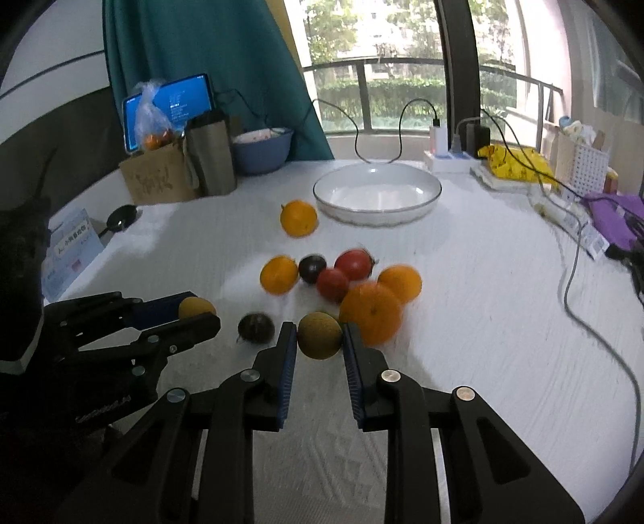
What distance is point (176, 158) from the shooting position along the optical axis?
393mm

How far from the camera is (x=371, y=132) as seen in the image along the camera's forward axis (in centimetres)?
177.1

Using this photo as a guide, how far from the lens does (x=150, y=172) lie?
0.436 metres

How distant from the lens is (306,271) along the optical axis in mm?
222

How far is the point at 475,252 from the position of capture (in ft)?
0.732

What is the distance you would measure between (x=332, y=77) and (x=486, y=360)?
2072 mm

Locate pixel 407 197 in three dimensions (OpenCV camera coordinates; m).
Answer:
(0.125, -0.092, 0.326)

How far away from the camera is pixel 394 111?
5.335ft

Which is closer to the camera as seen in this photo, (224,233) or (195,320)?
(195,320)

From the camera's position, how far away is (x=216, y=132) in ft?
1.202

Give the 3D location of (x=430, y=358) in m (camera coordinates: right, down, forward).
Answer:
(0.078, 0.067, 0.152)

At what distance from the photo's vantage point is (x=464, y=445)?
4.4 cm

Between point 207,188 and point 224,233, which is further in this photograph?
point 207,188

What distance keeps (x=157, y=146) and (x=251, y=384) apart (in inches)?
21.63

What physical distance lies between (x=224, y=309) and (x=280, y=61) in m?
0.464

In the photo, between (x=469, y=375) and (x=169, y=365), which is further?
(x=169, y=365)

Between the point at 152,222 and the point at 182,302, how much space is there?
1.230ft
